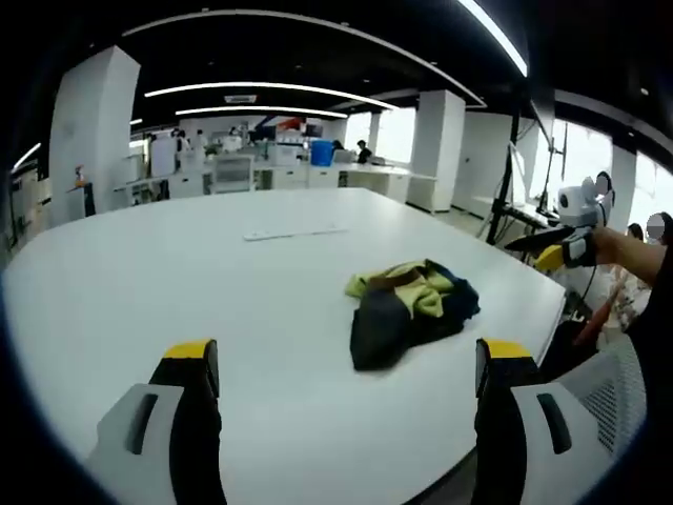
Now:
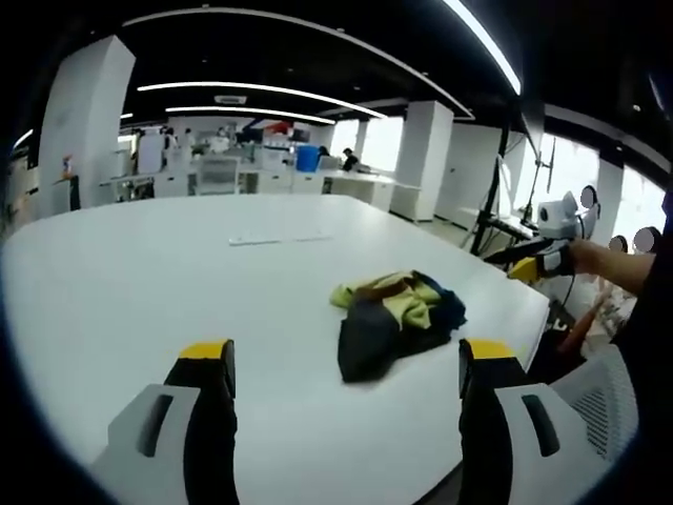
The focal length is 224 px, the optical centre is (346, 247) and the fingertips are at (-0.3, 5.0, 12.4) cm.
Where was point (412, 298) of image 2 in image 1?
[424, 286]
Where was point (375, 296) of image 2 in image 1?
[388, 285]
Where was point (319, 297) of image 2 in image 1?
[332, 288]
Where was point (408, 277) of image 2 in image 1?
[421, 266]
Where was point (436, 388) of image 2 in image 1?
[449, 377]
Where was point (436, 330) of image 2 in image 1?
[449, 319]
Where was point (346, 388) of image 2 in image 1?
[357, 377]
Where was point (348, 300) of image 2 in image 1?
[361, 290]
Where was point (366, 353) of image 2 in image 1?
[378, 342]
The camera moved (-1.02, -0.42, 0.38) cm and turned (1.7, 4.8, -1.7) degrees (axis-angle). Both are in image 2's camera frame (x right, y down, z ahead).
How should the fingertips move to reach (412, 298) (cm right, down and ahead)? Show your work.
In image 1: (424, 286)
Lens distortion: small
Without the rotation = (424, 286) rotated by (-1.7, -4.8, 1.7) degrees = (403, 294)
Parallax in x = 403 − 412 = -9 px, too small to triangulate
Depth ≈ 32.1 cm
Right of the camera ≈ 10.0 cm
Down from the camera ≈ 7.6 cm
From the fingertips = (right, down, depth) − fingertips = (10.0, 7.6, 32.1) − (-0.3, 5.0, 12.4) = (10.3, 2.6, 19.7) cm
Would the fingertips close on that exact spot? no
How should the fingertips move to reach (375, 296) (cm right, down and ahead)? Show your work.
In image 1: (388, 285)
Lens distortion: small
Without the rotation = (388, 285) rotated by (-1.7, -4.8, 1.7) degrees = (368, 292)
Parallax in x = 368 − 375 = -7 px, too small to triangulate
Depth ≈ 32.2 cm
Right of the camera = (x − centre x) × depth / focal length = (375 − 346) × 32.2 / 224 = 4.2 cm
Down from the camera = (y − centre y) × depth / focal length = (296 − 247) × 32.2 / 224 = 7.0 cm
From the fingertips = (right, down, depth) − fingertips = (4.2, 7.0, 32.2) − (-0.3, 5.0, 12.4) = (4.5, 2.0, 19.8) cm
Would the fingertips close on that exact spot? no
